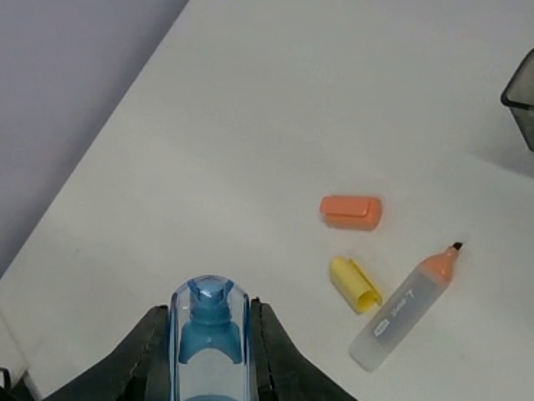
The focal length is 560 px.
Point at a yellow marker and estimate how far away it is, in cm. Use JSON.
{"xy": [350, 279], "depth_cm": 39.1}
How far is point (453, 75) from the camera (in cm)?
42.4
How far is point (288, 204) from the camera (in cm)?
47.3
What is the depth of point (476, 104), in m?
0.404
